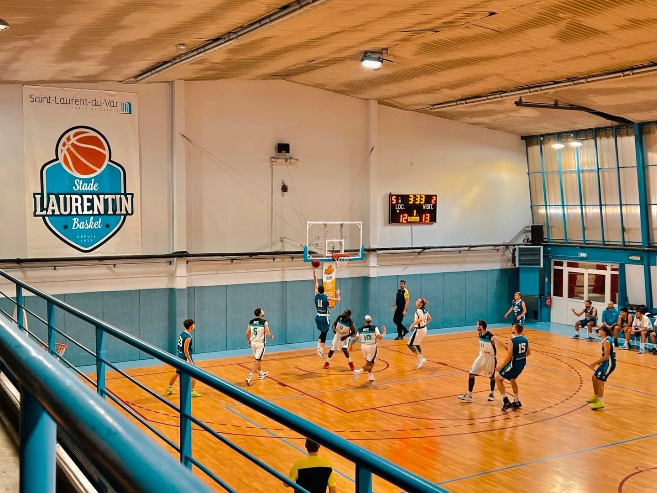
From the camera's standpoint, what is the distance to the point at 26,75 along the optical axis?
16.8 meters

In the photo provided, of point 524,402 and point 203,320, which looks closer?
point 524,402

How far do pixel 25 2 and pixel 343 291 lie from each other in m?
15.5

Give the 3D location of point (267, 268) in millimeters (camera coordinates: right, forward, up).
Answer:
(-1960, 22266, -698)

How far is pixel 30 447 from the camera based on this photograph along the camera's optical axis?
4.08 feet

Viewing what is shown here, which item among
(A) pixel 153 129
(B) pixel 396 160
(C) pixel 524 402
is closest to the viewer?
(C) pixel 524 402

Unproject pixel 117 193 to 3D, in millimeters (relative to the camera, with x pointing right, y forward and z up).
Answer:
(-5969, 19609, 1507)

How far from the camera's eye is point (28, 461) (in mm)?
1240

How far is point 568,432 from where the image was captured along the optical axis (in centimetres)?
1370

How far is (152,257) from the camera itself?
65.6 feet

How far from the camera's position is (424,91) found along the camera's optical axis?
2198 cm

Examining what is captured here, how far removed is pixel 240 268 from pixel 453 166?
9595 mm

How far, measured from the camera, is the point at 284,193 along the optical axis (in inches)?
883

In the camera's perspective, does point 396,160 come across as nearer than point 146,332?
No

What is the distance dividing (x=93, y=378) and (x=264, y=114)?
31.2ft

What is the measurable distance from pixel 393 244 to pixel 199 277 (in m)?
7.43

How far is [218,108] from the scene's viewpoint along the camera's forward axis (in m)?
21.1

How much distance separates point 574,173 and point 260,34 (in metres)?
16.9

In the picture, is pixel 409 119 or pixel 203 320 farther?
pixel 409 119

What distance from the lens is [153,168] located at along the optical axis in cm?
2022

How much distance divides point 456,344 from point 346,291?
13.5 ft

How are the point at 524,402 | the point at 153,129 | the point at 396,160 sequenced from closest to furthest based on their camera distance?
the point at 524,402 < the point at 153,129 < the point at 396,160

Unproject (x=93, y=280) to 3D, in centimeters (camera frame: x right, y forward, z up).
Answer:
(-654, 1923, -93)
